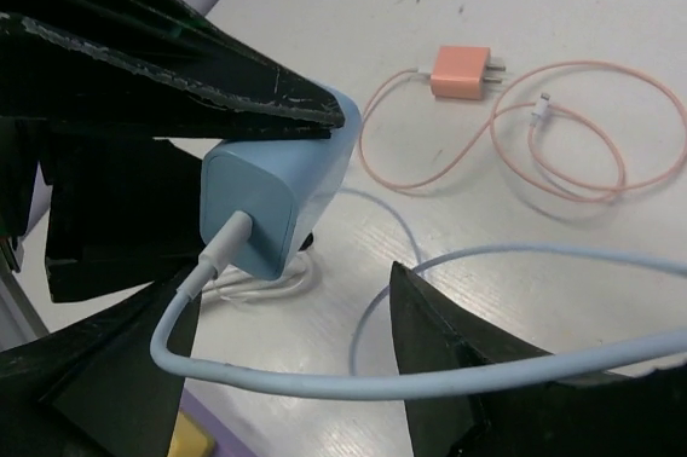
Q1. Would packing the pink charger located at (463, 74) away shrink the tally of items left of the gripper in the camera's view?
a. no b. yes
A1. a. no

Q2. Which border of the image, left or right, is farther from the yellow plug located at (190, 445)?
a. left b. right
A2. b. right

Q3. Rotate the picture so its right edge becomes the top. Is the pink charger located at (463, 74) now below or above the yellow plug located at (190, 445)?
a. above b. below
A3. a. above

